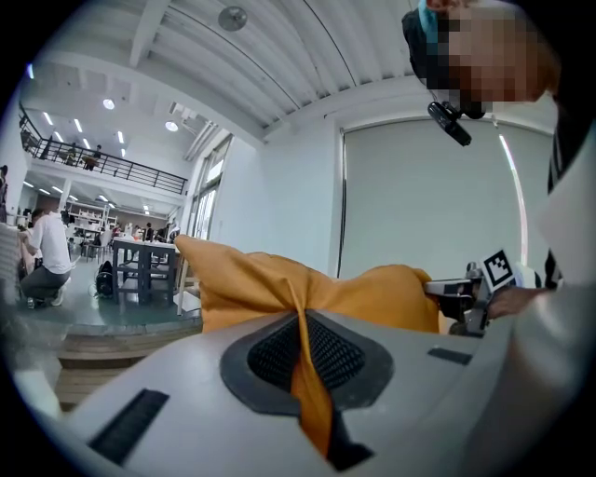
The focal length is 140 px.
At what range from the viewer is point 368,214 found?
1139 millimetres

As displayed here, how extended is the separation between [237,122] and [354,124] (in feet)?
4.665

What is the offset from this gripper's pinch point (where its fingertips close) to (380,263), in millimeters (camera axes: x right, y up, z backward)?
(645, -150, -925)

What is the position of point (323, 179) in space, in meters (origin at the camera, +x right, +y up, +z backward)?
(0.215, 0.528, -1.194)

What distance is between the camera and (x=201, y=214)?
3.835 meters

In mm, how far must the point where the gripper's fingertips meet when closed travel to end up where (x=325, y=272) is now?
997

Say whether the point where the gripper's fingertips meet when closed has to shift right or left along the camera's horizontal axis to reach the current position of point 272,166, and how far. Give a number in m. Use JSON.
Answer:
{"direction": "left", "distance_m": 0.354}

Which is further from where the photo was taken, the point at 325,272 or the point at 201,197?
the point at 201,197

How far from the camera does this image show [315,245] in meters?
1.154

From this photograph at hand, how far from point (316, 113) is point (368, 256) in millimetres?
1635

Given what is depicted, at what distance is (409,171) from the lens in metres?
0.954

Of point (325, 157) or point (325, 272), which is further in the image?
point (325, 157)

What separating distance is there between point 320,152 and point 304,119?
606 millimetres

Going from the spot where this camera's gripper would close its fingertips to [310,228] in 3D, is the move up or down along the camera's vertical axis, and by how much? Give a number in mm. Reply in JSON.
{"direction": "up", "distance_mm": 135}

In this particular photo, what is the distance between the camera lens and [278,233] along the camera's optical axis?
1.409 meters

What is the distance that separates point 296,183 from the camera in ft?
4.503

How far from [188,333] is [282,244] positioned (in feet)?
4.561

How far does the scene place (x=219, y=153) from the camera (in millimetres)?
4198

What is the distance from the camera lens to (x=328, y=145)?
121.4cm

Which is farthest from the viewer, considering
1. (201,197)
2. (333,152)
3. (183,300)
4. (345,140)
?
(201,197)

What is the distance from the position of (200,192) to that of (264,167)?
3.795m

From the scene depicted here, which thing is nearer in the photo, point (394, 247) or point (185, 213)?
point (394, 247)

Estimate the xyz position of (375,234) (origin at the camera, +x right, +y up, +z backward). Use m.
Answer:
(0.635, 0.032, -1.087)

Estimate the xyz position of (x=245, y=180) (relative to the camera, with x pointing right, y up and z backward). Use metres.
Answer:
(-0.831, 0.889, -1.984)

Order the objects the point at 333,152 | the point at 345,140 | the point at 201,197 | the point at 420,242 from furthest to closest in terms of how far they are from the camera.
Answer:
the point at 201,197
the point at 345,140
the point at 333,152
the point at 420,242

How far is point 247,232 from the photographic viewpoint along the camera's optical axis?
1731 millimetres

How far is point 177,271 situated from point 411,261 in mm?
3086
